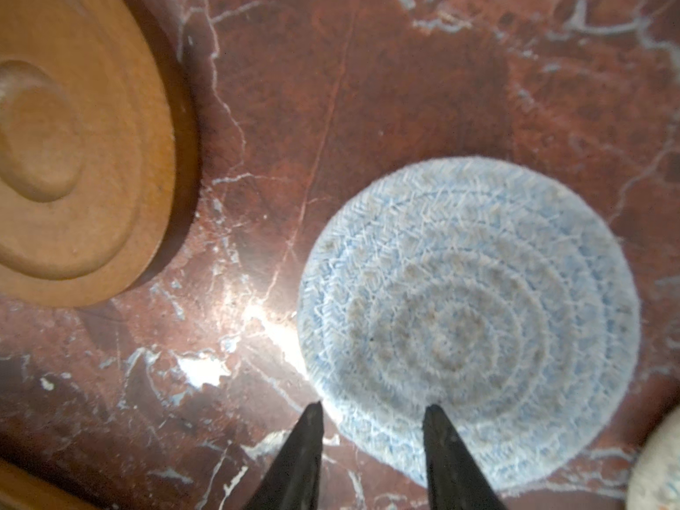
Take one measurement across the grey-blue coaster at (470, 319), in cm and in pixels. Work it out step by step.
Real span: about 10.4 cm
Edges: (296, 314), (640, 330)
Apparent span = sqrt((640 - 296)^2 + (330 - 314)^2) = 344 px
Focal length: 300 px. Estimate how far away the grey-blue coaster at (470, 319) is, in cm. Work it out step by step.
Distance = focal length * real span / apparent span = 300 * 10.4 / 344 = 9.1 cm
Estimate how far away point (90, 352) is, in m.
0.125
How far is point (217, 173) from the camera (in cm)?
10.0
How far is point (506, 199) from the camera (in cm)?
8.3
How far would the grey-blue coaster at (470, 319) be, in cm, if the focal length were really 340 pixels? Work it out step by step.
Distance = focal length * real span / apparent span = 340 * 10.4 / 344 = 10.3 cm
